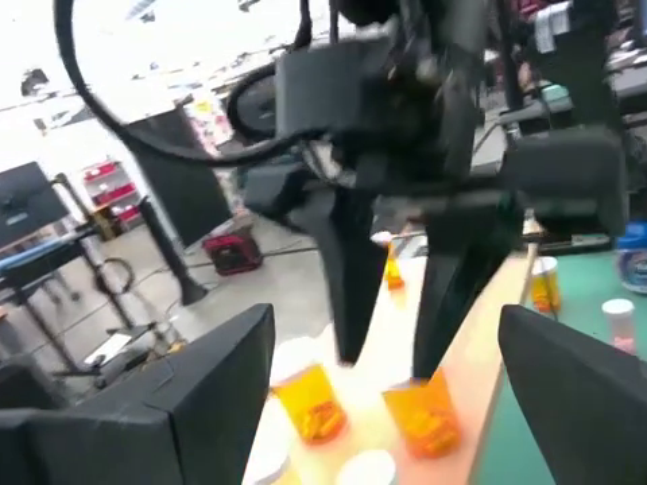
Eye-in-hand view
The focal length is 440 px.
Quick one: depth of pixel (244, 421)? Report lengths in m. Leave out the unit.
0.085
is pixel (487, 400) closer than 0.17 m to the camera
No.
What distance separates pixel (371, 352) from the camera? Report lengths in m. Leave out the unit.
0.390
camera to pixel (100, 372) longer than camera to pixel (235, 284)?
No.
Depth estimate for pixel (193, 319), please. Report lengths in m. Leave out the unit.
3.391
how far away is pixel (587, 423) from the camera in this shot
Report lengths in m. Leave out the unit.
0.071
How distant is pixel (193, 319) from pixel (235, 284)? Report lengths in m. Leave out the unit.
0.506
